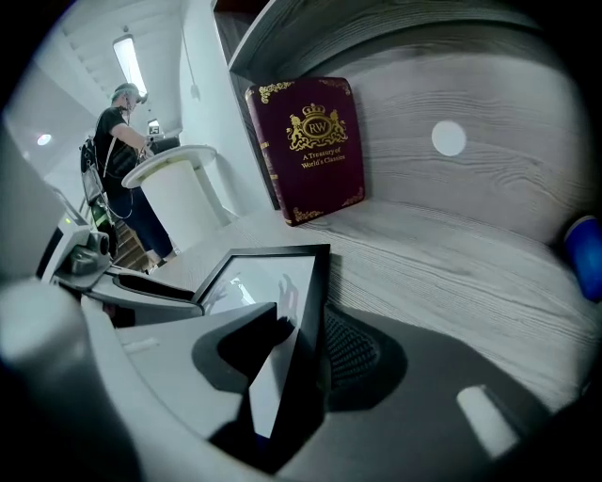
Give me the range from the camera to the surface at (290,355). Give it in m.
about 0.087 m
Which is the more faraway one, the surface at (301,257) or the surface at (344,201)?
the surface at (344,201)
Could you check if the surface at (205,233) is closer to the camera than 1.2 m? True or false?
true
